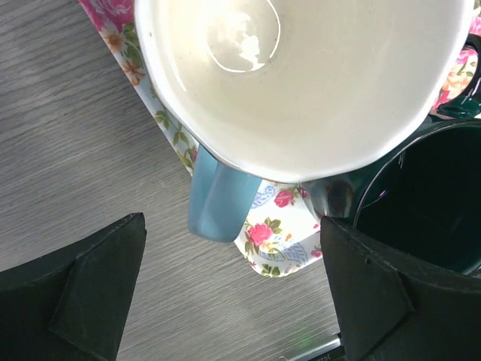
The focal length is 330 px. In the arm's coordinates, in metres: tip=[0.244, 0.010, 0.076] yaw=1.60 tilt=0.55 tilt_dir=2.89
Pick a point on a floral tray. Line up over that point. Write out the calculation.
Floral tray: pixel (278, 240)
Where the gripper would land: (216, 175)
Error right in the image ≈ 0.044 m
Error up in the image ≈ -0.051 m
Image right, in the arm's axes = (cos(yaw), sin(yaw)) = (cos(1.60), sin(1.60)) = (-0.029, 1.000)
Image up, in the arm's axes = (-sin(yaw), cos(yaw)) = (-1.000, -0.029)
Move = error right * image right + error up * image up = 0.044 * (-0.029, 1.000) + (-0.051) * (-1.000, -0.029) = (0.050, 0.045) m
Target = tip + move = (0.244, 0.010) + (0.050, 0.045) = (0.294, 0.055) m
Length of the move = sqrt(0.050^2 + 0.045^2) = 0.067 m
Lined up to begin with (within 0.02 m)? 0.067 >= 0.02, so no
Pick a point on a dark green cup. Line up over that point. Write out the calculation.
Dark green cup: pixel (435, 199)
Where the gripper would land: (216, 175)
Error right in the image ≈ 0.117 m
Error up in the image ≈ -0.002 m
Image right, in the arm's axes = (cos(yaw), sin(yaw)) = (cos(1.60), sin(1.60)) = (-0.029, 1.000)
Image up, in the arm's axes = (-sin(yaw), cos(yaw)) = (-1.000, -0.029)
Move = error right * image right + error up * image up = 0.117 * (-0.029, 1.000) + (-0.002) * (-1.000, -0.029) = (-0.001, 0.117) m
Target = tip + move = (0.244, 0.010) + (-0.001, 0.117) = (0.243, 0.127) m
Length of the move = sqrt((-0.001)^2 + 0.117^2) = 0.117 m
Lined up to begin with (within 0.02 m)? 0.117 >= 0.02, so no
